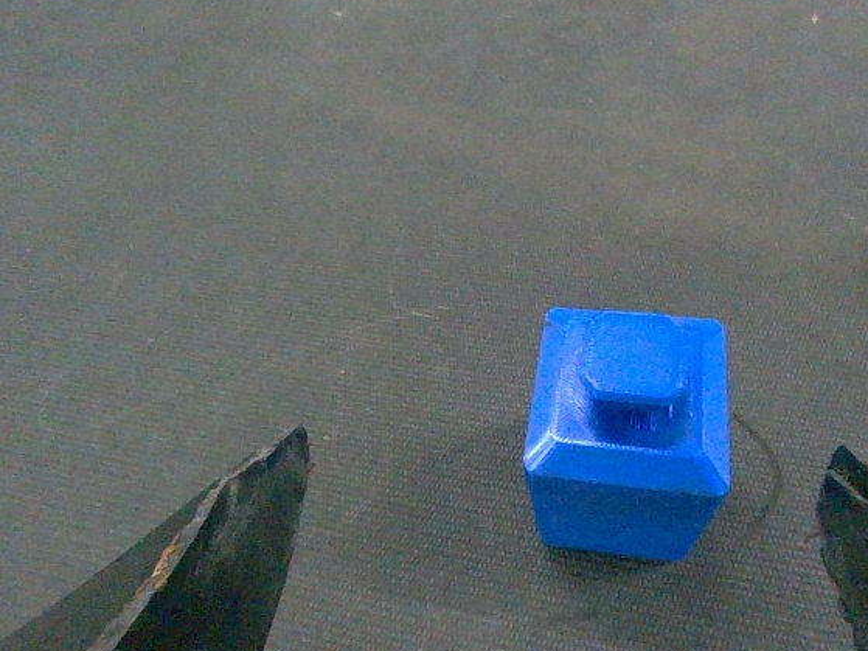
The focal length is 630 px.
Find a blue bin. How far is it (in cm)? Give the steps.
Pixel: (629, 445)
Endpoints: (530, 424), (729, 444)
Size in pixels = sqrt((729 - 530)^2 + (444 - 424)^2) = 200 px
Real size ≈ 4.4 cm
Depth = focal length * real size / size in pixels = 630 * 4.4 / 200 = 13.9 cm
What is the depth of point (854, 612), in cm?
9.2
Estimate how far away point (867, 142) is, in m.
0.29
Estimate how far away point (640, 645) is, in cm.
17.6
